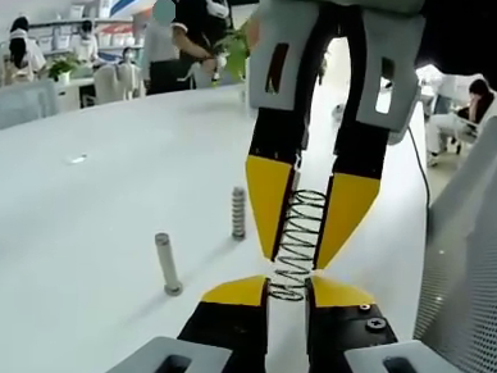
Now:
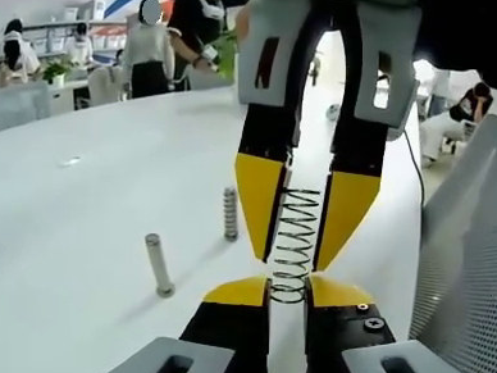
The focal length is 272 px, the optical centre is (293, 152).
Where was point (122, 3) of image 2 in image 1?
[128, 1]
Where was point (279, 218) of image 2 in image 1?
[287, 218]
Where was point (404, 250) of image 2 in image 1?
[409, 251]
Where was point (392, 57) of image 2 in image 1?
[395, 63]
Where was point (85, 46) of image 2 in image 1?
[90, 44]
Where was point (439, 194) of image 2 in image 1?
[445, 195]
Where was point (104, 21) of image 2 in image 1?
[110, 19]
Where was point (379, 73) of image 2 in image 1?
[382, 79]
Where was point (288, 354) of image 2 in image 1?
[290, 353]
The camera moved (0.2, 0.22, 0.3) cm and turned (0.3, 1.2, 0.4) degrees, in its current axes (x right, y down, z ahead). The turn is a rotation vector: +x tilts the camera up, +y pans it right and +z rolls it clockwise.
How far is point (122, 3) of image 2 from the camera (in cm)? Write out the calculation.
Match in image 1: (128, 1)
Lens distortion: too large to triangulate
Depth ≈ 345.8 cm
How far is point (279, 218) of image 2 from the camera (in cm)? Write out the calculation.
Match in image 1: (287, 218)
Lens distortion: small
With the camera's turn undone = (287, 218) rotated by (-0.3, -1.2, -0.4) degrees = (282, 220)
Shift in x = 282 − 279 = 3 px, too small to triangulate
Depth ≈ 11.7 cm
